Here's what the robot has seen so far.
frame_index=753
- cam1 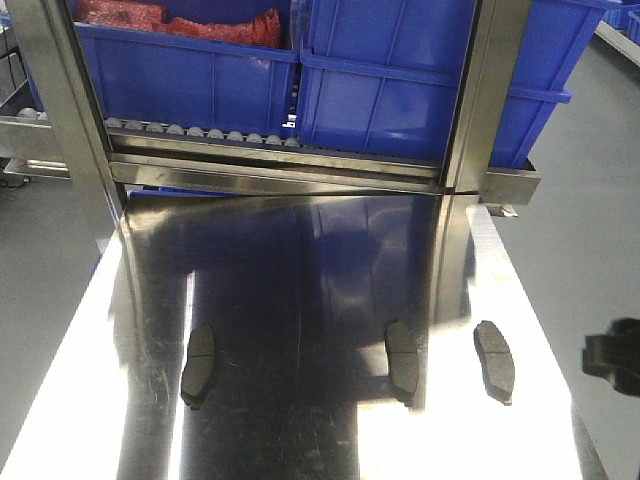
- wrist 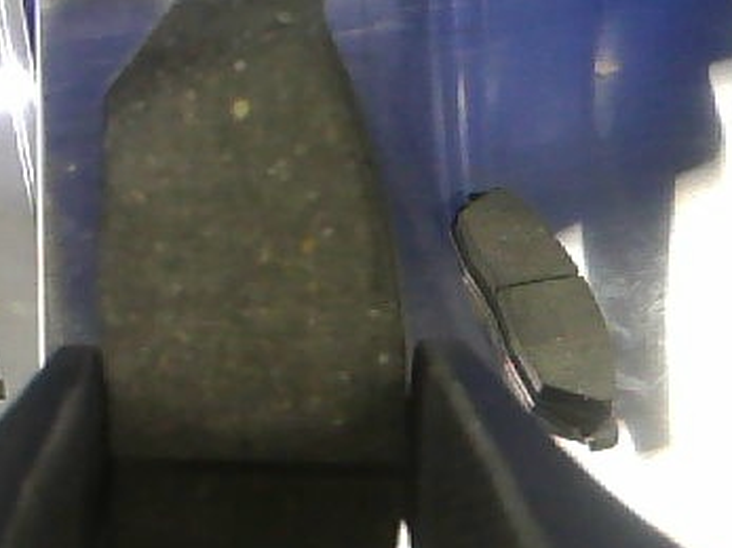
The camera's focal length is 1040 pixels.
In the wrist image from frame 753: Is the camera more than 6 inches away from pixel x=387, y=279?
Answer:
no
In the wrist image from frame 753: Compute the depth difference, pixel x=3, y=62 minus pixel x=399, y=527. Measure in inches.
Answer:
19.7
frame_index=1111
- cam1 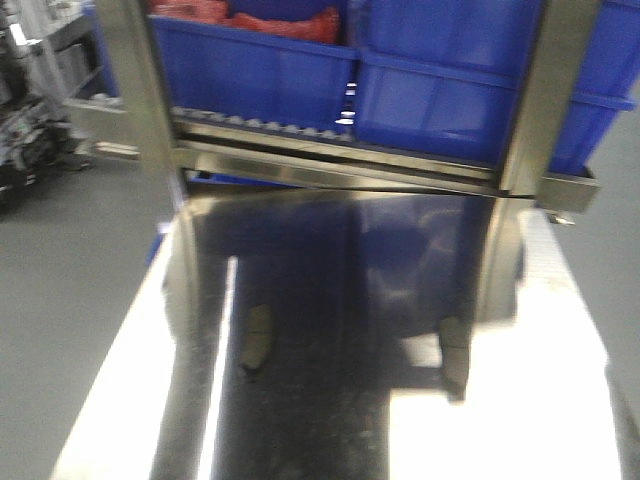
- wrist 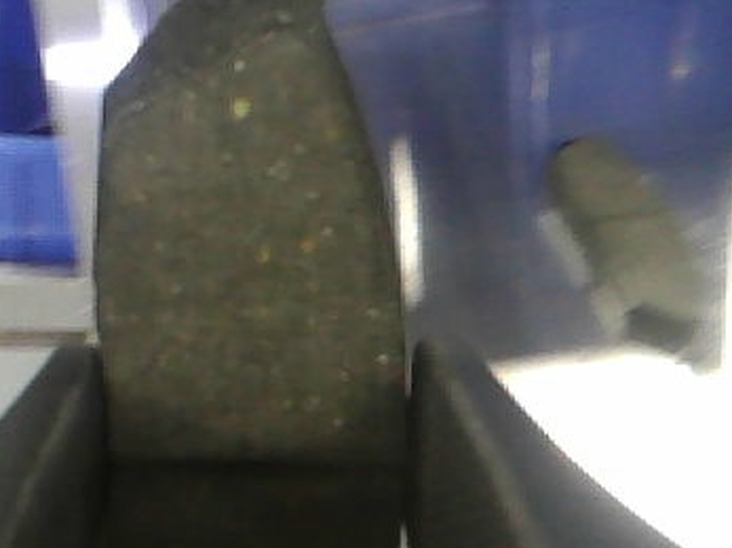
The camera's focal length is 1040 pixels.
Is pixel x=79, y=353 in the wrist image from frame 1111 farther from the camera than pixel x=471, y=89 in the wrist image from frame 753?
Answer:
no
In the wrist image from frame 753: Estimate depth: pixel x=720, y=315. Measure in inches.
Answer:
15.9
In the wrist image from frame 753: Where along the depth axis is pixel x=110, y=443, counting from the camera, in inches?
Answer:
4.2
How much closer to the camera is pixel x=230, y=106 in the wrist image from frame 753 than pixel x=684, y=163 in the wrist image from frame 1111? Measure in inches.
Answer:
13.9
